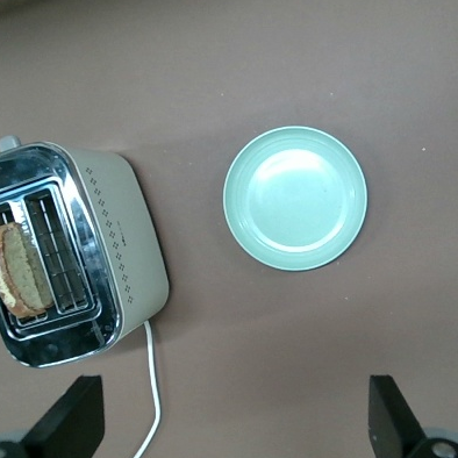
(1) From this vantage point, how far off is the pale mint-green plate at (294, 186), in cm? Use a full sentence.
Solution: The depth of the pale mint-green plate at (294, 186) is 63.5 centimeters.
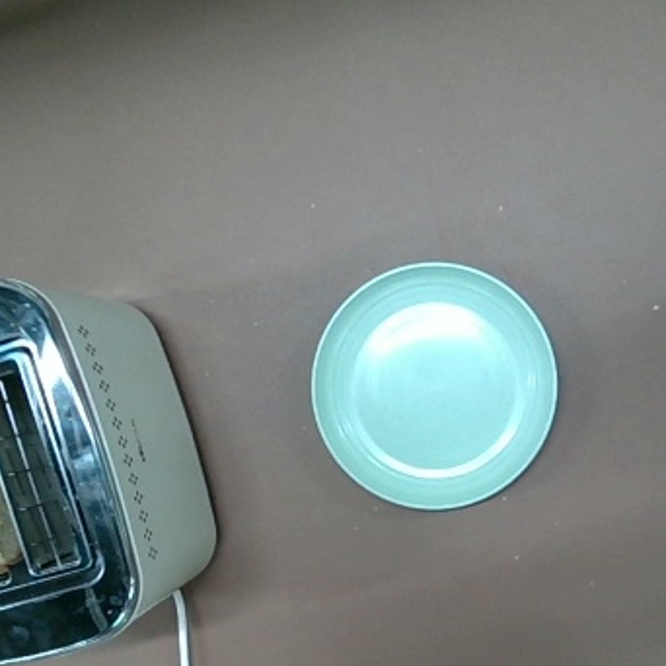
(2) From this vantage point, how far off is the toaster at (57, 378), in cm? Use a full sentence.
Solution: The depth of the toaster at (57, 378) is 47.8 centimeters.
